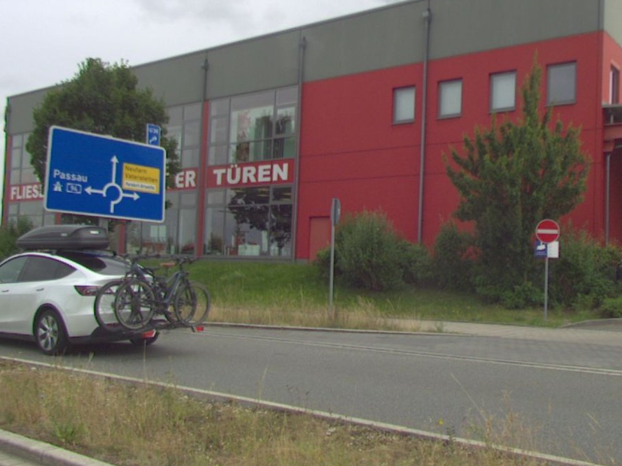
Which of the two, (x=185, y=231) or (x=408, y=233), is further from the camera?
(x=185, y=231)

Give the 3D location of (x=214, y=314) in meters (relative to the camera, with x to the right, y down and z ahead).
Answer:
(-1.43, 1.18, 10.47)

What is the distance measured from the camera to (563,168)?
1913cm

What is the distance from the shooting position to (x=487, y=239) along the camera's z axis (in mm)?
19520

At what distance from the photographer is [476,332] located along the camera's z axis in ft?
49.9

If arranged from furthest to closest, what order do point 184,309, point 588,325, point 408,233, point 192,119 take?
point 192,119
point 408,233
point 588,325
point 184,309

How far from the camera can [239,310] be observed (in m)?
10.7

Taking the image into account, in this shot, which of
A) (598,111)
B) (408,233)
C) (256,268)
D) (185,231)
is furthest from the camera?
(185,231)

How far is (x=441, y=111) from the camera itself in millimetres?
27893

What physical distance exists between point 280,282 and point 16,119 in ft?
102

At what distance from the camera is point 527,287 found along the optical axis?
1926 cm

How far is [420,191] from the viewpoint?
27.7 metres

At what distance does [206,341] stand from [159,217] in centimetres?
1232

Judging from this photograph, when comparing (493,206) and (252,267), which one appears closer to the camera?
(493,206)

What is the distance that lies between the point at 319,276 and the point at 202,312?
16217 millimetres

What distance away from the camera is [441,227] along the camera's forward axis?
72.2 feet

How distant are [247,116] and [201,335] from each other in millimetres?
26504

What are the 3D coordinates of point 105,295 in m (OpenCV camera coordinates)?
(-2.94, 0.88, 10.27)

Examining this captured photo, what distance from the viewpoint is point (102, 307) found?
33.7 ft

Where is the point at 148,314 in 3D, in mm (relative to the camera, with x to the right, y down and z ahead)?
(-2359, 1170, 10360)

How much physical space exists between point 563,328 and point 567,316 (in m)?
2.46

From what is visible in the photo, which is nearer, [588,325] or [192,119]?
[588,325]

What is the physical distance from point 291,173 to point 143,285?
22513 mm
